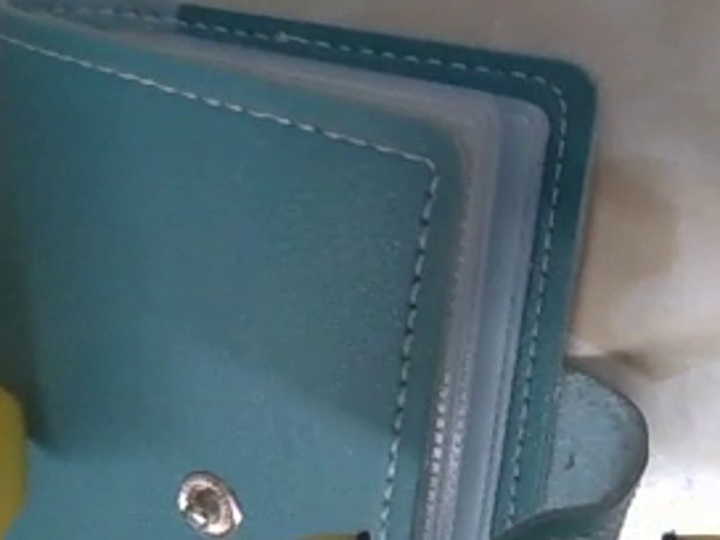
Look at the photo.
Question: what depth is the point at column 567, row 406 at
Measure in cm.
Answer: 13.8 cm.

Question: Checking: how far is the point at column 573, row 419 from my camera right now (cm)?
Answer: 13.8 cm.

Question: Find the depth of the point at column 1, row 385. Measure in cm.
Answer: 14.4 cm.

